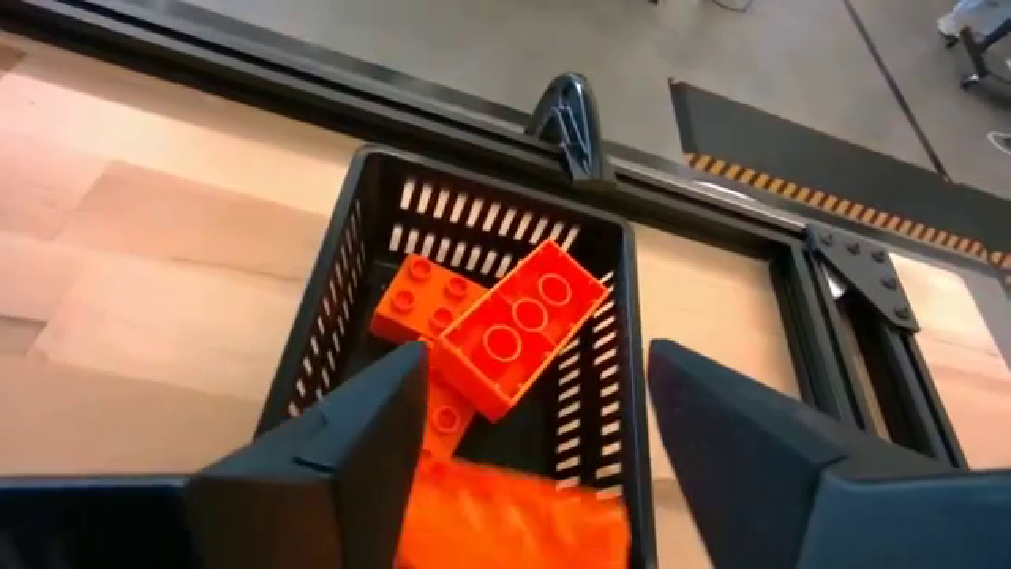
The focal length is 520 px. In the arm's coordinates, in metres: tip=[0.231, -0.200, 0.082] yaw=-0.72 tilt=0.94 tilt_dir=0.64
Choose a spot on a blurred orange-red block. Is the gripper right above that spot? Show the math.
Blurred orange-red block: pixel (481, 522)
Spot straight below the gripper: (465, 458)
Gap right in the picture ≈ 0.000 m
Gap up in the picture ≈ -0.024 m
Picture right, in the arm's axes = (cos(yaw), sin(yaw)) = (cos(-0.72), sin(-0.72)) = (0.752, -0.659)
Picture up, in the arm's axes = (-sin(yaw), cos(yaw)) = (0.659, 0.752)
Move = gap right × picture right + gap up × picture up = 0.000 × (0.752, -0.659) + (-0.024) × (0.659, 0.752) = (-0.016, -0.018) m
Goal = tip + move = (0.231, -0.200) + (-0.016, -0.018) = (0.215, -0.218) m
Length of the move = √((-0.016)² + (-0.018)²) = 0.024 m
Lined up (within 0.02 m)? 0.024 ≥ 0.02, so no
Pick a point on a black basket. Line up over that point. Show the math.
Black basket: pixel (356, 271)
Spot straight below the gripper: (465, 458)
Gap right in the picture ≈ -0.047 m
Gap up in the picture ≈ 0.069 m
Picture right, in the arm's axes = (cos(yaw), sin(yaw)) = (cos(-0.72), sin(-0.72)) = (0.752, -0.659)
Picture up, in the arm's axes = (-sin(yaw), cos(yaw)) = (0.659, 0.752)
Move = gap right × picture right + gap up × picture up = -0.047 × (0.752, -0.659) + 0.069 × (0.659, 0.752) = (0.010, 0.083) m
Goal = tip + move = (0.231, -0.200) + (0.010, 0.083) = (0.241, -0.117) m
Length of the move = √(0.010² + 0.083²) = 0.084 m
Lined up already (within 0.02 m)? 0.084 ≥ 0.02, so no
